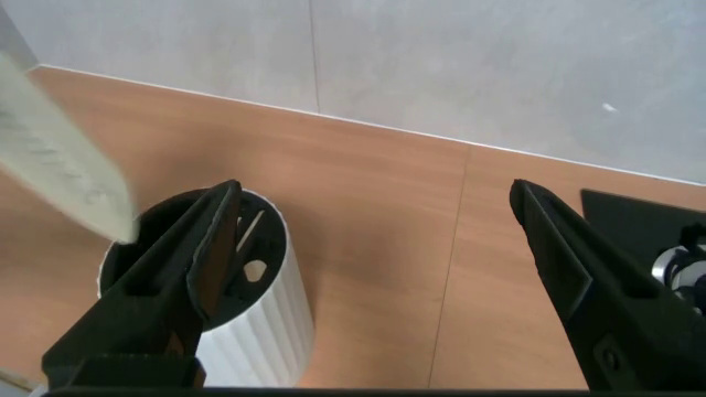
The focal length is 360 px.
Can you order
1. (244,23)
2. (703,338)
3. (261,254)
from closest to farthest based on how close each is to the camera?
(703,338) → (261,254) → (244,23)

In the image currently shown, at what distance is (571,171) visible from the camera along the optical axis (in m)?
0.63

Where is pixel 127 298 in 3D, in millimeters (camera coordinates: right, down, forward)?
(-45, 20, 71)

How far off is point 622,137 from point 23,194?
1.03 metres

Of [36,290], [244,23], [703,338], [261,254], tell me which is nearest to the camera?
[703,338]

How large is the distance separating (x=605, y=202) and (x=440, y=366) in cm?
39.5

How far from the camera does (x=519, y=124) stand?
63.7cm

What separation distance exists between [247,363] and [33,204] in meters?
0.58

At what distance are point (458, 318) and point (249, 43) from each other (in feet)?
1.97

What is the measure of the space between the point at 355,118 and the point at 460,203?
0.28m

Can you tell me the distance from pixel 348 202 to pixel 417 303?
200 mm

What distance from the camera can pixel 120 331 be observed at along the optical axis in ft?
0.21

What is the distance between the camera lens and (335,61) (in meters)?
0.66

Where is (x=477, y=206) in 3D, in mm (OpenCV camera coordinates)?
(201, 14, 575)

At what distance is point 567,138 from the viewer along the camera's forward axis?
63.0 centimetres

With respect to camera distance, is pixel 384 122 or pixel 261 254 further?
pixel 384 122

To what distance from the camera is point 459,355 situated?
0.41 meters

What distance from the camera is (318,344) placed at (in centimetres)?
42.8

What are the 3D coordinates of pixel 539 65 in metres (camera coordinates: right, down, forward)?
(0.294, -0.206, 0.556)

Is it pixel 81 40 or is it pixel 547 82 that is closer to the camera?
pixel 547 82

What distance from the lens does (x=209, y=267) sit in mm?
89

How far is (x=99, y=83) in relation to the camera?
875 mm

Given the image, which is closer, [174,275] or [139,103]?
[174,275]
